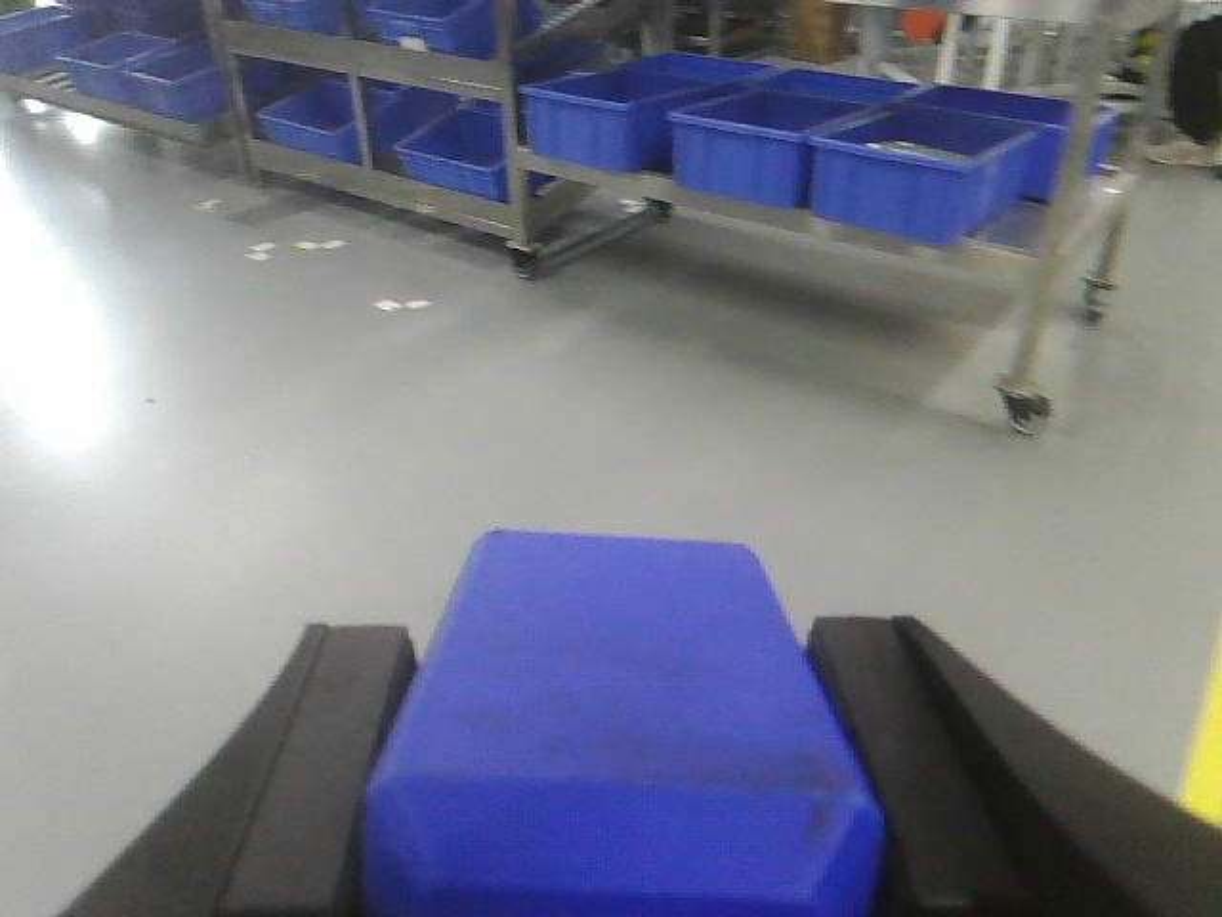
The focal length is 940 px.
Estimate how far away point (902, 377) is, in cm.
221.3
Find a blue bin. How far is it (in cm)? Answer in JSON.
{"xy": [927, 199], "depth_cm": 187.1}
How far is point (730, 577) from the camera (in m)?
0.125
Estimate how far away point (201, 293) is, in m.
2.676
